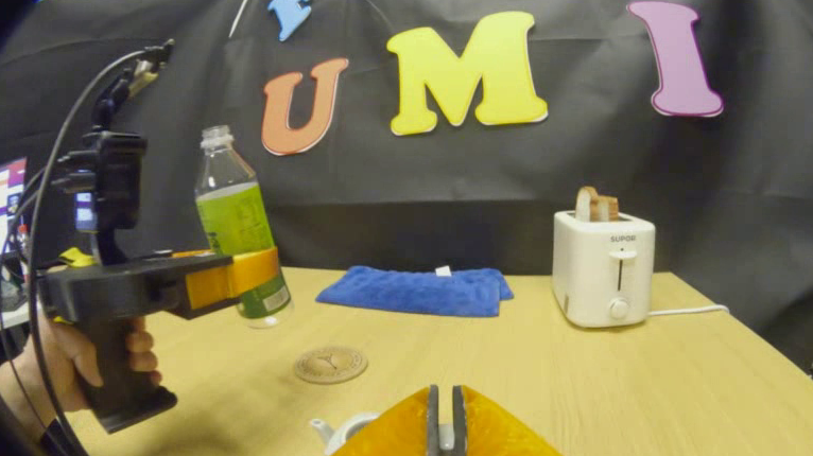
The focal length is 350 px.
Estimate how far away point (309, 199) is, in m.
0.925
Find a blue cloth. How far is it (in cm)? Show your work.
Location: (414, 290)
Opposite edges: (324, 289), (512, 293)
Apparent size = √((512 - 324)² + (293 - 289)²) = 188 px
True size ≈ 36.9 cm
Depth = focal length × true size / apparent size = 350 × 36.9 / 188 = 68.7 cm
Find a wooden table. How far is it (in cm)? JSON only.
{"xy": [512, 360], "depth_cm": 40.3}
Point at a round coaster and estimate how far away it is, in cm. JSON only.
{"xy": [330, 365], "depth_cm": 39.5}
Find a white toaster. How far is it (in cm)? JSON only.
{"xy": [603, 267], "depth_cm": 43.8}
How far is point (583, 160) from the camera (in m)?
0.633
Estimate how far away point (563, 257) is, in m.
0.549
